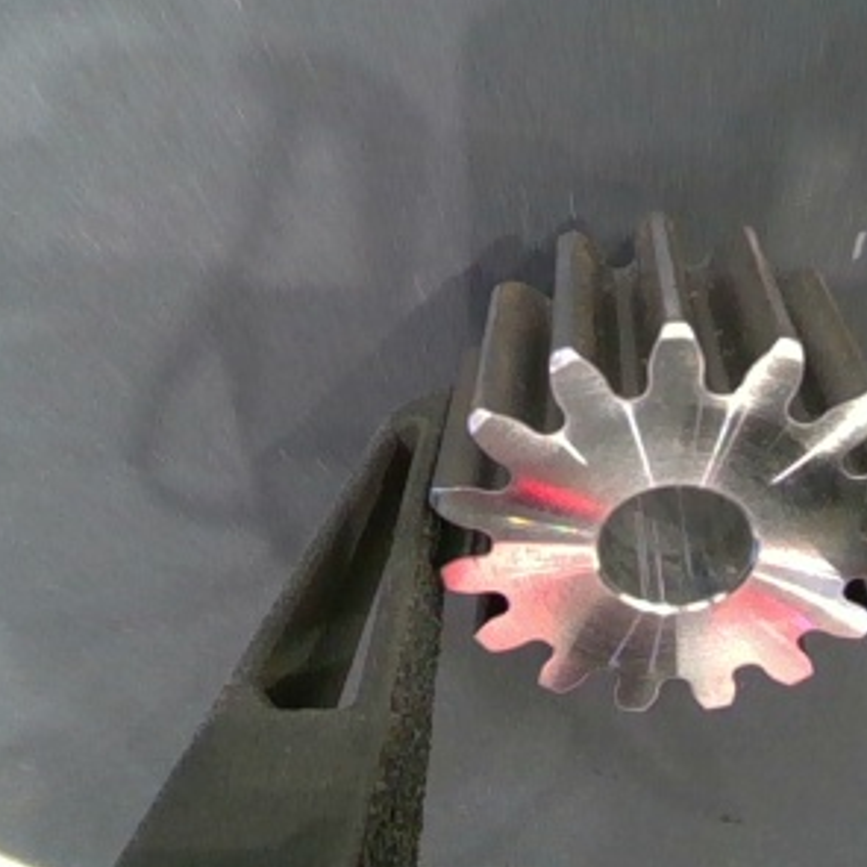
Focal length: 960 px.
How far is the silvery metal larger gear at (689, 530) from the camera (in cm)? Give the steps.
Real size ~ 5.6 cm
Opposite edges: (500, 292), (807, 678)
Size in pixels = sqrt((807 - 500)**2 + (678 - 292)**2) = 493 px
Depth = focal length * real size / size in pixels = 960 * 5.6 / 493 = 10.9 cm
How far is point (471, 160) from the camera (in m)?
0.13
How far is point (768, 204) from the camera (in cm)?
13.1
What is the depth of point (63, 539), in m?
0.16
